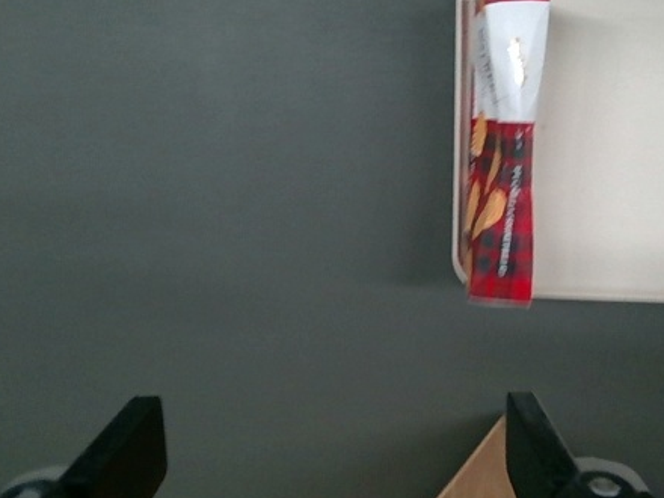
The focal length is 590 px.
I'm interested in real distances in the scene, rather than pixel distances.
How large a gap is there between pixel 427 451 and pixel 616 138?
30.8 centimetres

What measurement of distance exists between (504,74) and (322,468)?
0.380 meters

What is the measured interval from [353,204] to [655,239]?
238mm

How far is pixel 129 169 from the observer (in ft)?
1.709

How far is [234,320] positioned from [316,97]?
0.210 m

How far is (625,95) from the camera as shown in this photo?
0.415 m

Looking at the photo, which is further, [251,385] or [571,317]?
[251,385]

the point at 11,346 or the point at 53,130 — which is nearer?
the point at 53,130

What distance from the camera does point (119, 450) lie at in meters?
0.129

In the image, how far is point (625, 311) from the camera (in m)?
0.453

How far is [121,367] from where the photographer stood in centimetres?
57.1

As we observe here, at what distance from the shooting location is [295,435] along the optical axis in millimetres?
547

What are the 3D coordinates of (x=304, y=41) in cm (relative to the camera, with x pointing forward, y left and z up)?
(46.1, 2.2, 16.6)

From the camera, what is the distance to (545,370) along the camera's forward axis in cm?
48.0

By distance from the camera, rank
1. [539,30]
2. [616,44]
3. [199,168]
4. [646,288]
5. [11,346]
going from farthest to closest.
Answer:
[11,346] → [199,168] → [646,288] → [616,44] → [539,30]

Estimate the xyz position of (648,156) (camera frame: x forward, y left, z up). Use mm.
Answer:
(421, -239, 70)

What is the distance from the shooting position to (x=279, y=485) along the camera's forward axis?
22.16 inches

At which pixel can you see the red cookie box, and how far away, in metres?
(503, 138), 0.394 metres
